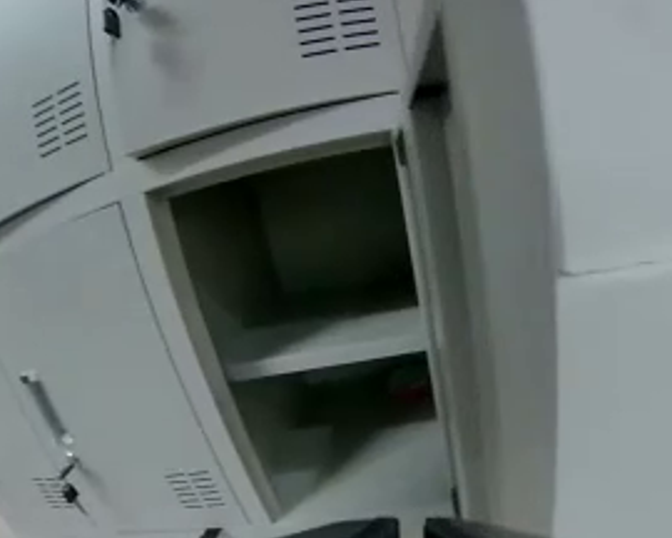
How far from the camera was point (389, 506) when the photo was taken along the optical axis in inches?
16.83

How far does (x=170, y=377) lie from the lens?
1.323ft

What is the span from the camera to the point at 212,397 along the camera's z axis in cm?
40.4

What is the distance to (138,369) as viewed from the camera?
1.332ft

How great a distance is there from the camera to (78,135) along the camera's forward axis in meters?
0.362

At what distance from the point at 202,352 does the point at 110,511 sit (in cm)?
33.1

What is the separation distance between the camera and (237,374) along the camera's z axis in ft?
1.470

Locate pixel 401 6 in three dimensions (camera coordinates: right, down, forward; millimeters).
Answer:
(48, -231, 301)

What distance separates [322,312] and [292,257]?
0.701 feet

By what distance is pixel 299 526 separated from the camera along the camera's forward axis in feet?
1.391

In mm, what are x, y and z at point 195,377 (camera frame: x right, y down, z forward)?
(-157, 114, 399)

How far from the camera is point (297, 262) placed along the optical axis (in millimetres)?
774

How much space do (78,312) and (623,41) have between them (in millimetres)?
581

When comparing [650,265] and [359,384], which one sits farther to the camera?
[359,384]

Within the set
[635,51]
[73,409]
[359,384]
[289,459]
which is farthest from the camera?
[359,384]

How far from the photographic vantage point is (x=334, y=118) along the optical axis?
0.329 metres

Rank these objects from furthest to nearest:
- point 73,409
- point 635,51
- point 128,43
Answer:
point 73,409
point 128,43
point 635,51

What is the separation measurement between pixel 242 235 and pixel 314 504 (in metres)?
0.444

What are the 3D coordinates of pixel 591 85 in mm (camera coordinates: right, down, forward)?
(183, -147, 236)

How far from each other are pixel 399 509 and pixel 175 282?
15.15 inches

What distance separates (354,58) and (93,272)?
336 mm

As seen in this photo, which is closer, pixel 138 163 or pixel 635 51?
pixel 635 51
